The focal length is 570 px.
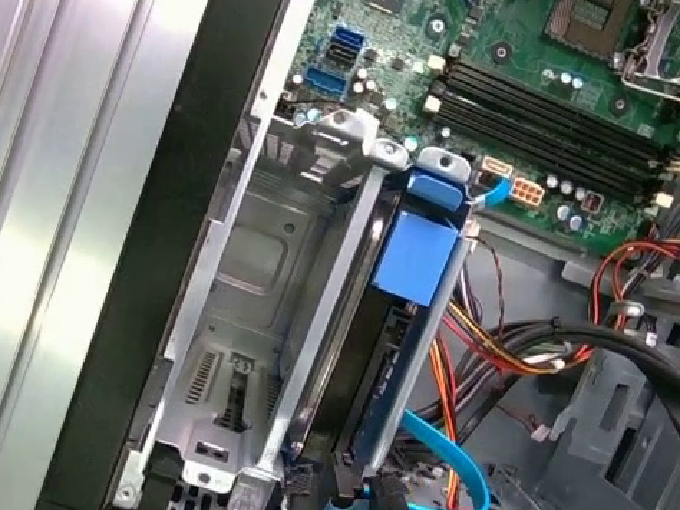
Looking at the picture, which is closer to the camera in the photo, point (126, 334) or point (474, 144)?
point (126, 334)

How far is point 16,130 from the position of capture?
0.321 m

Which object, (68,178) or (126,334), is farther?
(68,178)

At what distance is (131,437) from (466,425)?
228mm

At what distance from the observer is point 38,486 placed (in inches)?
13.12

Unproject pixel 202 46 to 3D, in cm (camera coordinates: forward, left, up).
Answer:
(15.9, 3.8, 5.8)

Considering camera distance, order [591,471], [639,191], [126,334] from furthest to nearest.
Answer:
[639,191] → [591,471] → [126,334]

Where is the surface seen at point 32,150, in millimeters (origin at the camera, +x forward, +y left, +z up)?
(323, 180, 62)

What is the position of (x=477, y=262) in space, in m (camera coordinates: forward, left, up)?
(0.350, -0.082, -0.005)

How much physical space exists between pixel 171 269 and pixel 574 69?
10.85 inches

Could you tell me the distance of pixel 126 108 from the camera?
32.8 centimetres

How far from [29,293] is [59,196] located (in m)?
0.062

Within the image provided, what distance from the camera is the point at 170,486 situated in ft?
0.561

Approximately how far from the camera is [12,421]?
0.329 metres

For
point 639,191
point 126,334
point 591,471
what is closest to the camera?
point 126,334

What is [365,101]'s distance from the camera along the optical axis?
12.75 inches

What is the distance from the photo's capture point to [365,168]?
19.9 centimetres

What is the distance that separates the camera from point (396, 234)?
0.185m

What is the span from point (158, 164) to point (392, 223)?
0.076 meters

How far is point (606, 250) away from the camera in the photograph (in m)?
0.347

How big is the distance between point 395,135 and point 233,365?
0.158m

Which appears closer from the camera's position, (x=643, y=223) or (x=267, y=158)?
(x=267, y=158)

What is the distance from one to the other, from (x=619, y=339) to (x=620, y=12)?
18.6 centimetres
